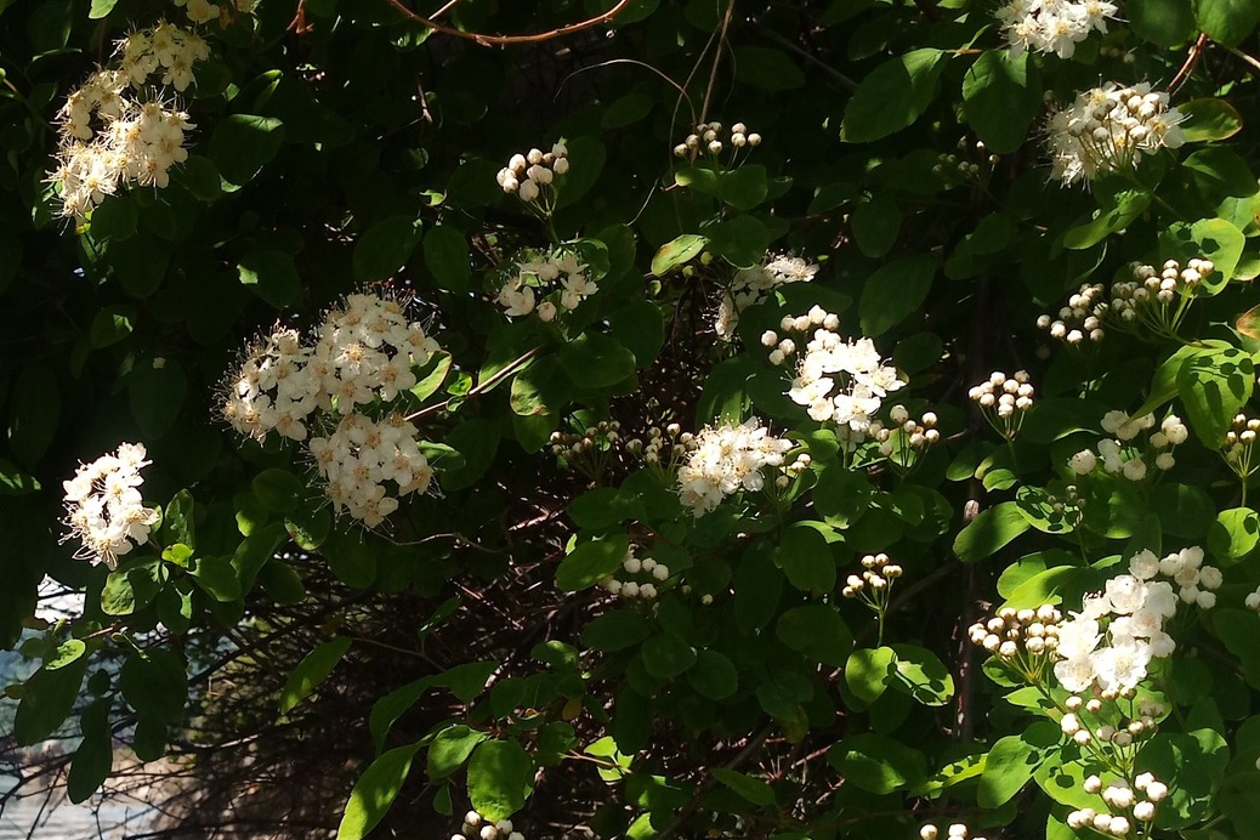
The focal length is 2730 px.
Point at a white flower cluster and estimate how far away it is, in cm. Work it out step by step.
Position in the image: (341, 402)
Endpoints: (284, 324), (393, 511)
Size in pixels = sqrt((393 - 284)^2 + (511 - 324)^2) = 216 px
Actual size: about 4.9 cm
Depth = focal length * actual size / size in pixels = 2730 * 4.9 / 216 = 61.9 cm
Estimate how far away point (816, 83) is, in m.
0.70
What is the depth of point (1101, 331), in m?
0.60
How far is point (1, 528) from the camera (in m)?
0.67
